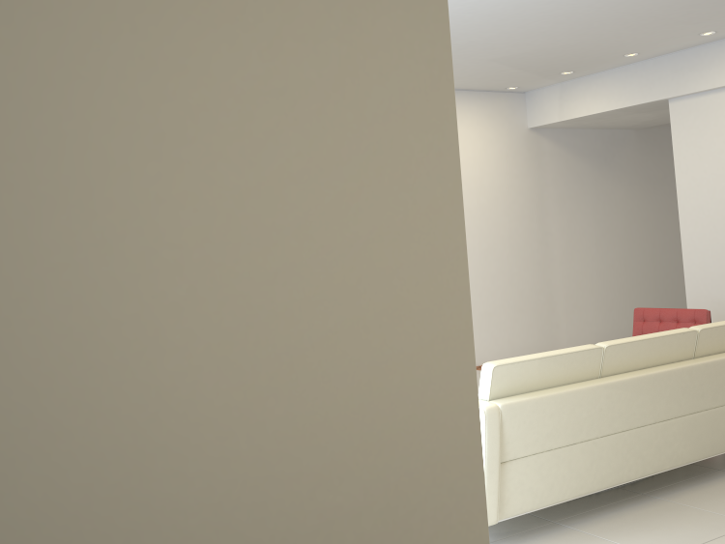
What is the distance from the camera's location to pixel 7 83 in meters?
1.55

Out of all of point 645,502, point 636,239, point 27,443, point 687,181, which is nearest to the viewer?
point 27,443

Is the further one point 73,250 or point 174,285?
point 174,285

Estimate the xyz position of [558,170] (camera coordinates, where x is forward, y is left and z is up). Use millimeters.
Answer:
(10308, -2368, 1229)

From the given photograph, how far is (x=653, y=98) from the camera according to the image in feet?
27.9

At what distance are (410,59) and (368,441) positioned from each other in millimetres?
898

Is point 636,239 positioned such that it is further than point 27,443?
Yes

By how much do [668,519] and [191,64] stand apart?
387 cm

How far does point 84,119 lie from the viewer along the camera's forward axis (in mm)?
1620

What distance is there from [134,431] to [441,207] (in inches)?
34.5

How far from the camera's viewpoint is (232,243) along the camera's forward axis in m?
1.78

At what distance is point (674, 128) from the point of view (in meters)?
8.45

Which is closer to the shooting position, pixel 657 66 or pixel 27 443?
pixel 27 443

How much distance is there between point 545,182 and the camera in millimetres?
10196

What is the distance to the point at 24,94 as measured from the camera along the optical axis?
156cm

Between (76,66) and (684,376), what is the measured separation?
4150 millimetres

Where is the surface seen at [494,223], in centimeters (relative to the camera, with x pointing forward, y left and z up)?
(977, -151, 55)

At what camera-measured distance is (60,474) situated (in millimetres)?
1602

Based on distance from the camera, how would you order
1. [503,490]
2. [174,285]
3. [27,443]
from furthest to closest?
[503,490], [174,285], [27,443]

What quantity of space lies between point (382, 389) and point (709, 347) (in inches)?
147

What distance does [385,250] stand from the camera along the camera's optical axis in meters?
1.98

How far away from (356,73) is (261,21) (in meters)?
0.26

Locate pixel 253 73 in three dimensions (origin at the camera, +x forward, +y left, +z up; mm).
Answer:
(1809, 234, 425)
